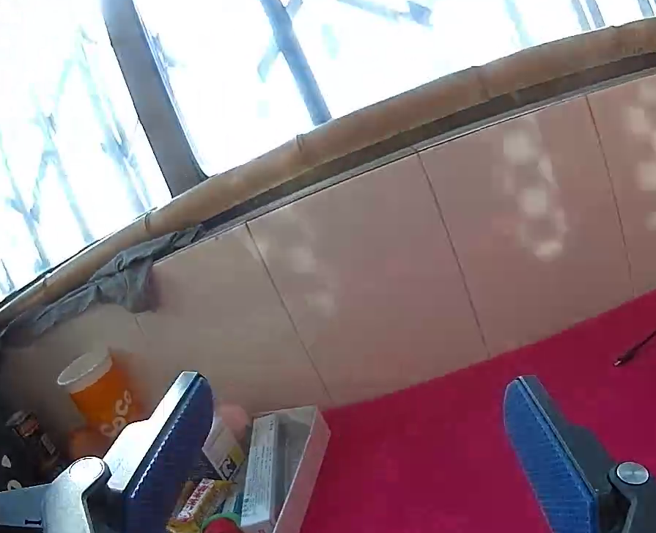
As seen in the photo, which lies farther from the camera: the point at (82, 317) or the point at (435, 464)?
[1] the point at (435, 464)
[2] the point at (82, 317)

2

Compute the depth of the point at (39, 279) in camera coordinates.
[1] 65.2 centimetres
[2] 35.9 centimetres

1

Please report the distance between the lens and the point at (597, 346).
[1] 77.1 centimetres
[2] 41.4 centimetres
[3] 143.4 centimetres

2

